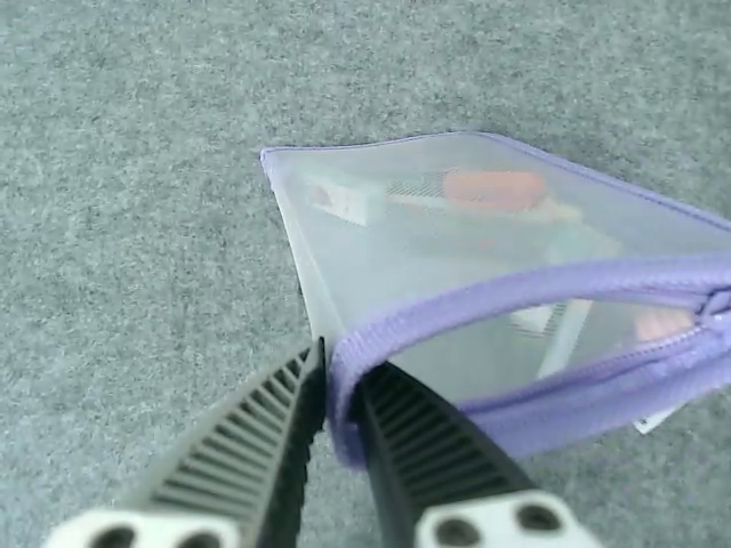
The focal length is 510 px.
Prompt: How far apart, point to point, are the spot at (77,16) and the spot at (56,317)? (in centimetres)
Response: 18.2 cm

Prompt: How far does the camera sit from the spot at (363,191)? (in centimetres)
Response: 26.2 cm

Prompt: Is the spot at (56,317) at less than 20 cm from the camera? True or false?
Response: false

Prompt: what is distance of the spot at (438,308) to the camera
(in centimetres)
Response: 10.9 cm

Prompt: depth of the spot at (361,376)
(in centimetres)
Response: 11.4 cm

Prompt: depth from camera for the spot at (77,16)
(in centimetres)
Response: 31.2 cm

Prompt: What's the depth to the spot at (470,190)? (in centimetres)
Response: 25.7 cm

